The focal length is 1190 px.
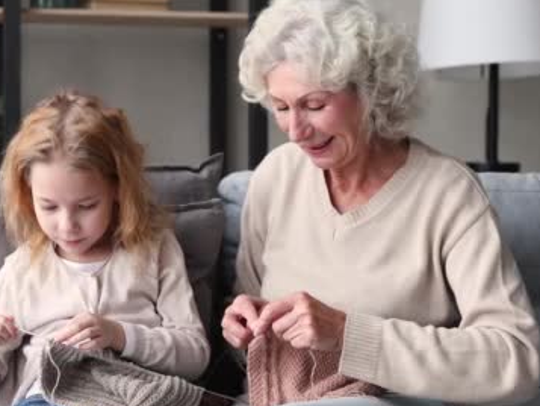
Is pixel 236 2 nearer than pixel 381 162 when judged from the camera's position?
No

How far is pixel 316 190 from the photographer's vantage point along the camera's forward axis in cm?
187

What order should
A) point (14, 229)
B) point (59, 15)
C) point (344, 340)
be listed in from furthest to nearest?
point (59, 15) → point (14, 229) → point (344, 340)

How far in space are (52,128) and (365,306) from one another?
1.84 ft

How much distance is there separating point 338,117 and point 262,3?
68.2 inches

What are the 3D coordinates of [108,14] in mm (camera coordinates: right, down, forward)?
(-461, -536, 3368)

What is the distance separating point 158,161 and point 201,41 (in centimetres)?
40

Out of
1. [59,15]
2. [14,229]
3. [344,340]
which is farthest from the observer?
[59,15]

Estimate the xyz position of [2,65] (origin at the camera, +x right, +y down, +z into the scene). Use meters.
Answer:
(-0.81, -0.42, 3.58)

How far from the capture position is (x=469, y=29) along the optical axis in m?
3.19

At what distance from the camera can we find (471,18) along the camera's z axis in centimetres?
319

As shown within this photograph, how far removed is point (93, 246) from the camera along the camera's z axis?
1.93 metres

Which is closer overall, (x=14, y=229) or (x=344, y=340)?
(x=344, y=340)

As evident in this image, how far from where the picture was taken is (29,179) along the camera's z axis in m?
1.89

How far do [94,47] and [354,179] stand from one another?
202 cm

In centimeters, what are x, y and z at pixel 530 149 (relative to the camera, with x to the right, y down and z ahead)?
(84, -17, 389)

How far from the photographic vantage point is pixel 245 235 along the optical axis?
77.2 inches

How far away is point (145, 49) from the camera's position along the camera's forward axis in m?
3.74

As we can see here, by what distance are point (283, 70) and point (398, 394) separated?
1.65 feet

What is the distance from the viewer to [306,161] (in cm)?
193

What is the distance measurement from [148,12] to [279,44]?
1688 mm

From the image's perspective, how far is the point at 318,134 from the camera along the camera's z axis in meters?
1.76

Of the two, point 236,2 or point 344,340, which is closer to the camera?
point 344,340
